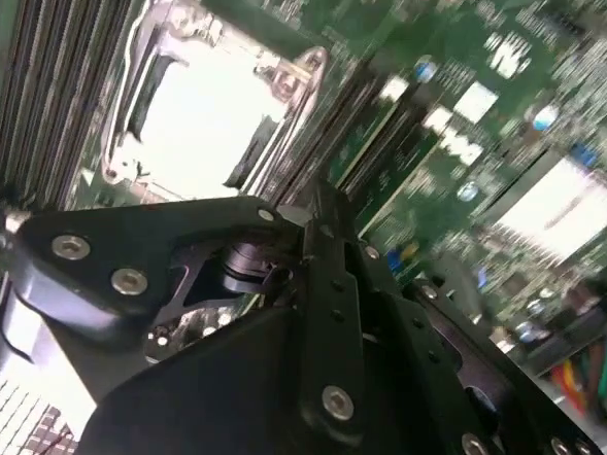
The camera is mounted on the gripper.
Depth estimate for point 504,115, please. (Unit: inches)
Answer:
6.9 inches
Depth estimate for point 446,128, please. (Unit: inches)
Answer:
7.0 inches
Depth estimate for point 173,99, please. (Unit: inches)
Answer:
6.6 inches
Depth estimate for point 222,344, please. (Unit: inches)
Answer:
3.0 inches
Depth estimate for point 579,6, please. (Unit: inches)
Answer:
6.0 inches
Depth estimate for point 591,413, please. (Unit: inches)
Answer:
8.0 inches
